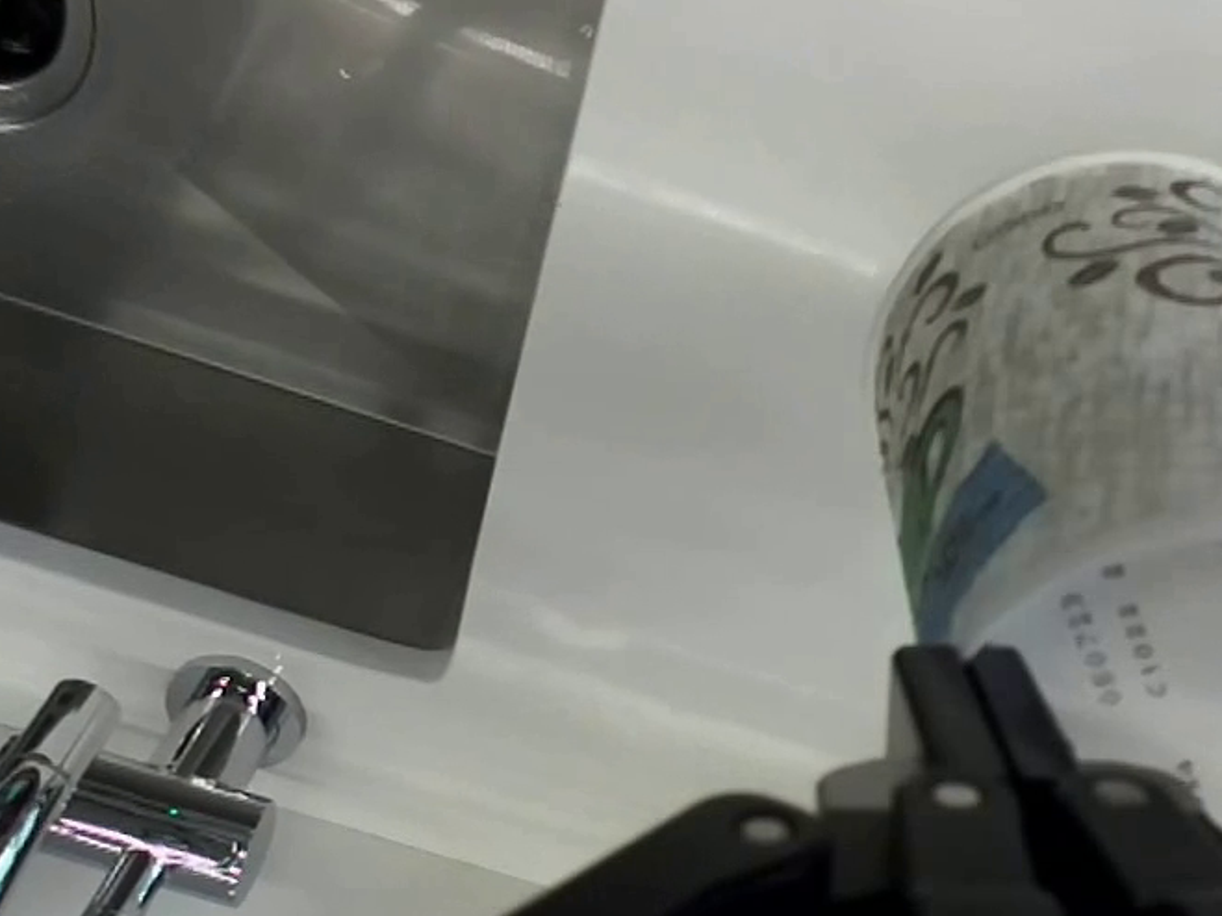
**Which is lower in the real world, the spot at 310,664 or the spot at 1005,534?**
spot at 310,664

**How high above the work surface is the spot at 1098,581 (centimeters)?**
23.8

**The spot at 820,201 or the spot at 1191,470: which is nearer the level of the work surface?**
spot at 820,201

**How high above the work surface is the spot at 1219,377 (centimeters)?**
20.8

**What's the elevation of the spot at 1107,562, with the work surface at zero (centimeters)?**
23.9

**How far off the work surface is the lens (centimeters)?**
38.3

